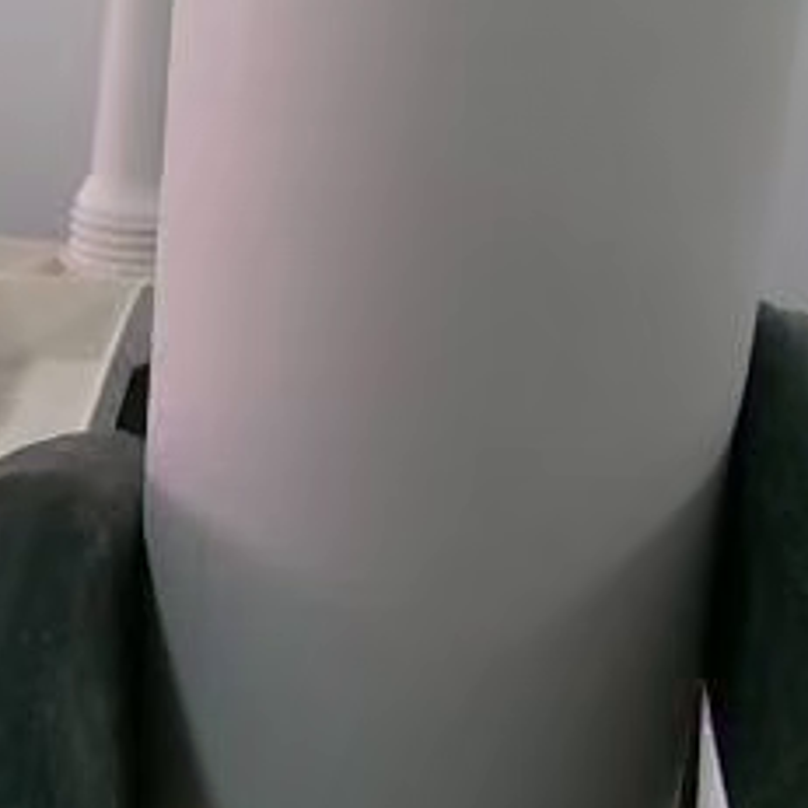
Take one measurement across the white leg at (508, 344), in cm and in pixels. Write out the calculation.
Physical size ~ 3.2 cm
Opposite edges: (160, 319), (743, 361)
Size in the image = sqrt((743 - 160)**2 + (361 - 319)**2) = 585 px
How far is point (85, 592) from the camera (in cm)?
7.1
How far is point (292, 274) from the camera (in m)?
0.072
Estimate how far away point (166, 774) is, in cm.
8.1
